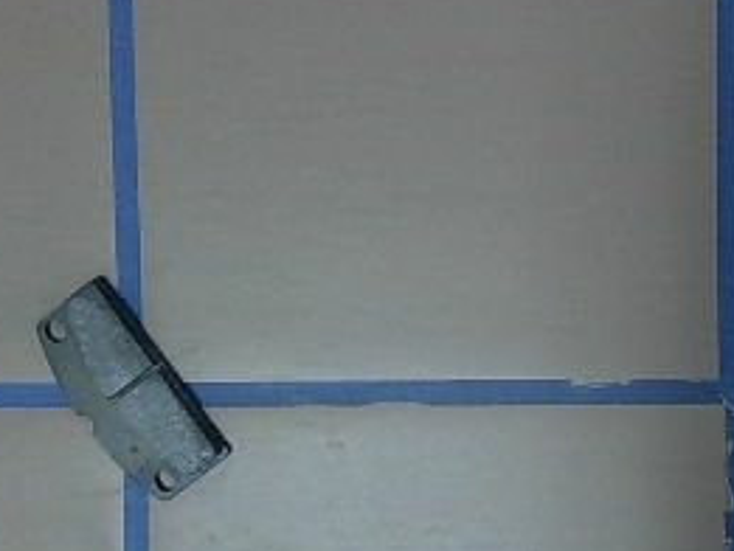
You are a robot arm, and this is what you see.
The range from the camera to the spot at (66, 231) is 53.7 centimetres.
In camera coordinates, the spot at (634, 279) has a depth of 50.3 centimetres.
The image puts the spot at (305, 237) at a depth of 52.3 centimetres.
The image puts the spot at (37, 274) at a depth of 53.9 centimetres.
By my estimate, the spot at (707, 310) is 49.9 centimetres from the camera.
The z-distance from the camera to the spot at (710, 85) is 49.9 centimetres.
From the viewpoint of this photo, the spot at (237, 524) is 52.6 centimetres away.
